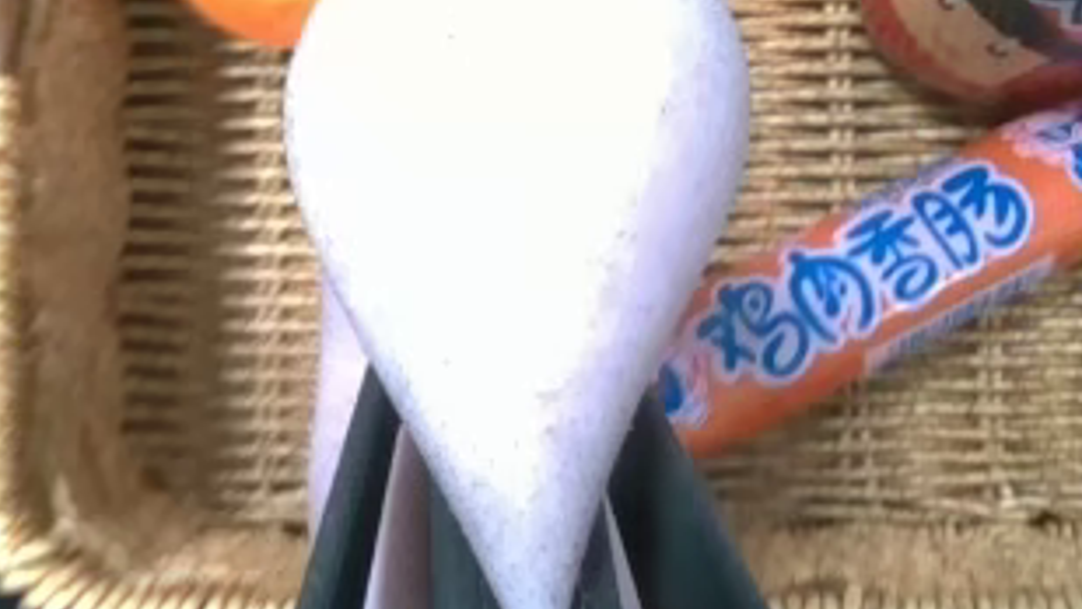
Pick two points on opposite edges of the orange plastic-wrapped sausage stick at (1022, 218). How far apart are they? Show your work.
True span ≈ 2.7 cm
Opposite edges: (983, 141), (1050, 272)
Span in pixels = √((1050 - 983)² + (272 - 141)²) = 147 px
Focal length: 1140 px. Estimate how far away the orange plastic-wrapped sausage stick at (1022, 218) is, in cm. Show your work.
Distance from the camera = focal length · true span / span in pixels = 1140 · 2.7 / 147 = 20.9 cm
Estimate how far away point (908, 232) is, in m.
0.203
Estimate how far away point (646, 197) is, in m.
0.092
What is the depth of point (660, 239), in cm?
9.3
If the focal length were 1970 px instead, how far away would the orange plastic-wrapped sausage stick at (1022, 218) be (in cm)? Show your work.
Distance from the camera = focal length · true span / span in pixels = 1970 · 2.7 / 147 = 36.2 cm
